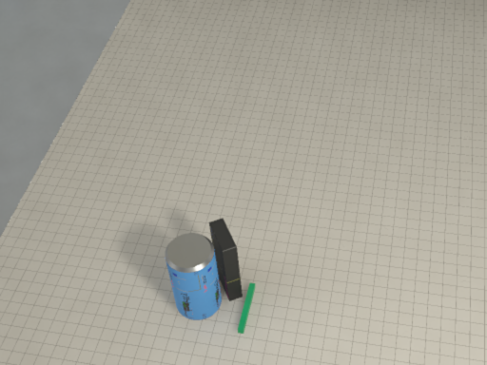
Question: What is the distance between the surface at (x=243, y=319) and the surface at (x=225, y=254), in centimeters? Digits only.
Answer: 11

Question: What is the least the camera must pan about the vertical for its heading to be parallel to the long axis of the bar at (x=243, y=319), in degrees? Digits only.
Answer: 17

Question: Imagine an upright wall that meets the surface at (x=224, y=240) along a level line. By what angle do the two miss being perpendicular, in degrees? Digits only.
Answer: 1

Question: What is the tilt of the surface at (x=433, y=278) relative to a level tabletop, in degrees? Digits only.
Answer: 0

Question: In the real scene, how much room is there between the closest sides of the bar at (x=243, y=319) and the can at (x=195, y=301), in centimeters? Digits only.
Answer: 3

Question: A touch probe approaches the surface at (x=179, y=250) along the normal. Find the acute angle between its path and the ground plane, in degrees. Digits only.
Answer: 90

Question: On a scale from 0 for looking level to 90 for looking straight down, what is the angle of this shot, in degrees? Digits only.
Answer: 47

